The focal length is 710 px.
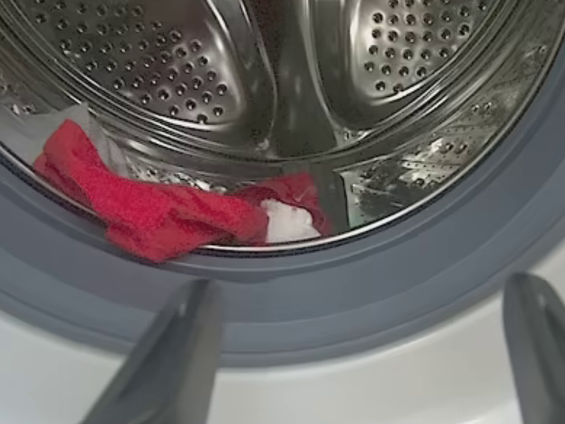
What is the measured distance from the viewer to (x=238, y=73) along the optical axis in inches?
25.56

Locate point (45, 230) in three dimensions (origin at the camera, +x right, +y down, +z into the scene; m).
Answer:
(-0.110, 0.010, 0.347)

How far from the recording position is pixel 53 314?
32.2 cm

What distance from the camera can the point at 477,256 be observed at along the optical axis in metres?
0.310

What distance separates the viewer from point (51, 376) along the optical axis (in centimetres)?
33.9

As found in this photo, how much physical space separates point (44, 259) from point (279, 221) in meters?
0.130

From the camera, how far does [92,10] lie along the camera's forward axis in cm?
63.5

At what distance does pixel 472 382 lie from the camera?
0.346m

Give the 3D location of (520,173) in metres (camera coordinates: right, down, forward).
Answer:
(0.107, -0.017, 0.308)

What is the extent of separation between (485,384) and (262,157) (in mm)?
381

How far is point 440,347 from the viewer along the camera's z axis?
1.105 ft

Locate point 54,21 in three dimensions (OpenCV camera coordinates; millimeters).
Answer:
(-195, -165, 643)

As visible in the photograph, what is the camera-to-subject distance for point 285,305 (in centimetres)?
34.1

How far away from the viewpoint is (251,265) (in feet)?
1.250
